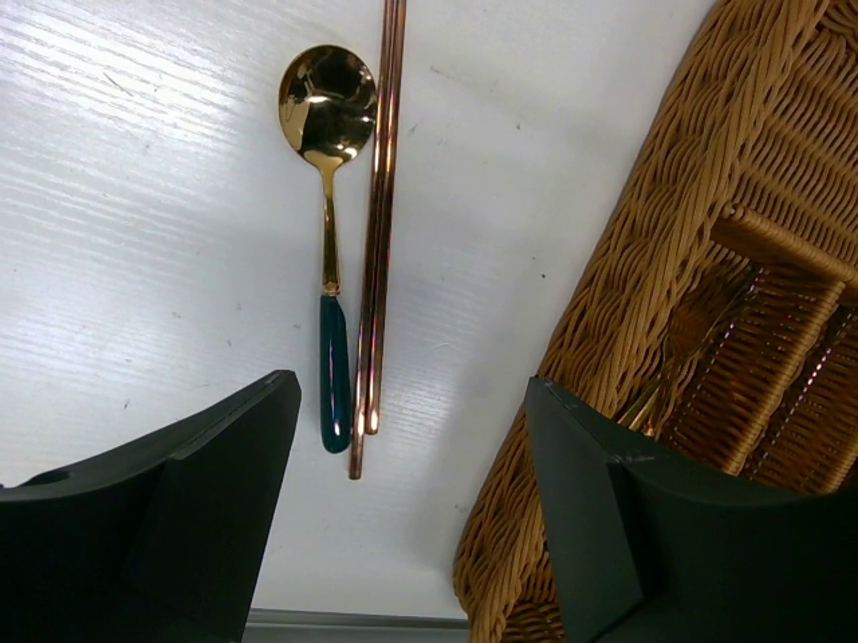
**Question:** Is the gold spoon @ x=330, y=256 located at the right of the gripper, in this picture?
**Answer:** no

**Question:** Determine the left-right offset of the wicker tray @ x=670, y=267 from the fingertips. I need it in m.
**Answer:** 0.106 metres to the right

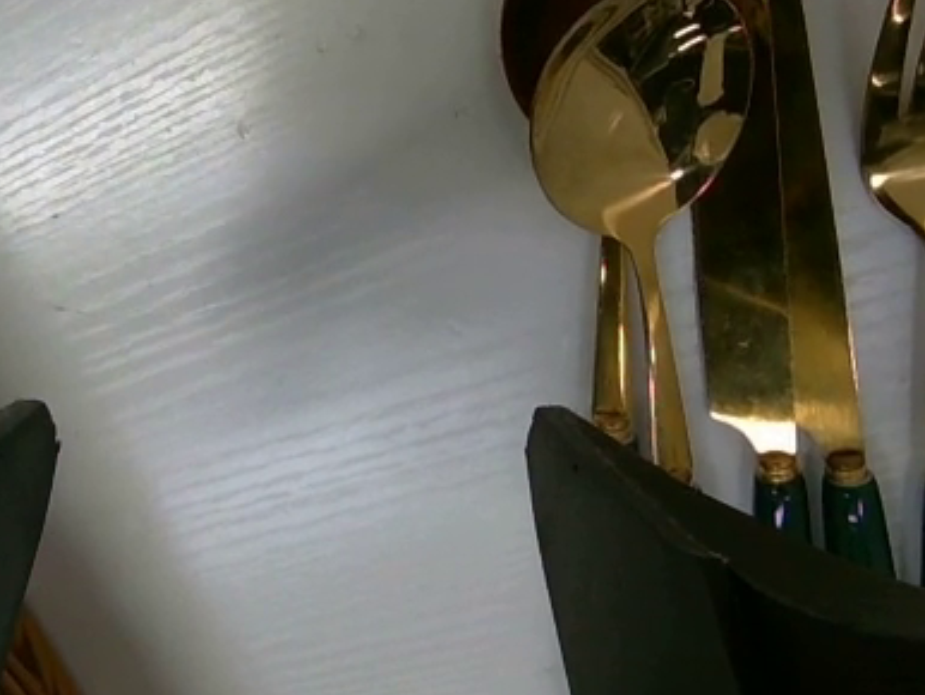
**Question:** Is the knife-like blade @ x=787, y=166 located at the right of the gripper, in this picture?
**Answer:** yes

